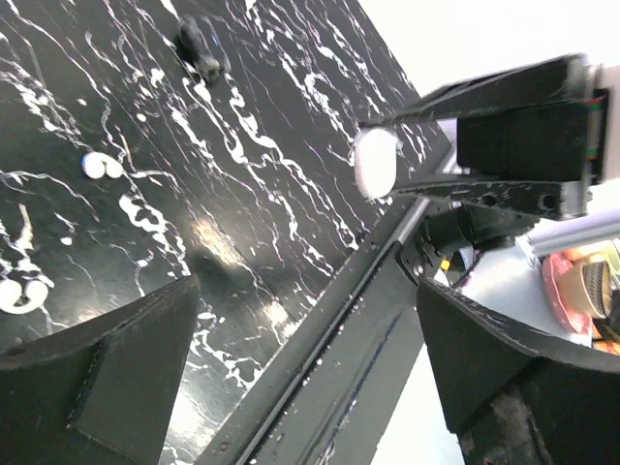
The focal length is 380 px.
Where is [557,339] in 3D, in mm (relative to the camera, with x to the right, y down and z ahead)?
(58, 24, 88)

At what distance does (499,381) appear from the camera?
0.280ft

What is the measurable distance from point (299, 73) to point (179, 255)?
12.34 inches

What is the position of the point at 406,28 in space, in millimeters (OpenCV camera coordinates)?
(180, -393, 710)

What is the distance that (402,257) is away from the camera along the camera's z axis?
52.5 centimetres

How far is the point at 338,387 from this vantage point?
0.40 m

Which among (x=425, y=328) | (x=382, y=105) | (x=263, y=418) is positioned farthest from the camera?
(x=382, y=105)

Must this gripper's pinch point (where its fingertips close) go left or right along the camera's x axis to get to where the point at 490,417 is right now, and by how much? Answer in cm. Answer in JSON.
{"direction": "right", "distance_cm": 4.5}

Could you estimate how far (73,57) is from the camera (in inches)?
12.98

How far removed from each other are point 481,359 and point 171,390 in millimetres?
95

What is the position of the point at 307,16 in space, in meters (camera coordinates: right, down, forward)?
(-0.006, -0.328, 0.561)

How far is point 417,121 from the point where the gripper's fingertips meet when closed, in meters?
0.14

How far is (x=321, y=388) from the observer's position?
0.39 meters

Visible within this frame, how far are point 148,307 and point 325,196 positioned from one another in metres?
0.38

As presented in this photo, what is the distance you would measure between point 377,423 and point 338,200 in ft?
0.88

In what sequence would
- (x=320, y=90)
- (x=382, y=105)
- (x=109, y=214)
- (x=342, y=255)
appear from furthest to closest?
1. (x=382, y=105)
2. (x=320, y=90)
3. (x=342, y=255)
4. (x=109, y=214)

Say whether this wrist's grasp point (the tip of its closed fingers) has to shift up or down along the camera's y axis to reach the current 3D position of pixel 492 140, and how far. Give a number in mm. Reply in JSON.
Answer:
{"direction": "up", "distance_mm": 81}

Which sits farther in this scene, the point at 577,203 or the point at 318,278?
the point at 318,278

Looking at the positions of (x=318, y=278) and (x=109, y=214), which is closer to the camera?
(x=109, y=214)

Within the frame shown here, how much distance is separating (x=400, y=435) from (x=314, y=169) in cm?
33.6

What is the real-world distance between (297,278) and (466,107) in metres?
0.25

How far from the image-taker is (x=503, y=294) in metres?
0.69

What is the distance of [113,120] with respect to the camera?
336 millimetres

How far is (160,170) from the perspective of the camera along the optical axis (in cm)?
35.1

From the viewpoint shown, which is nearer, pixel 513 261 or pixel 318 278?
pixel 318 278

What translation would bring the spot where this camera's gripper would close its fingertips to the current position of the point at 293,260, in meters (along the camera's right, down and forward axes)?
(-0.018, 0.007, 0.268)

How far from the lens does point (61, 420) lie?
68 mm
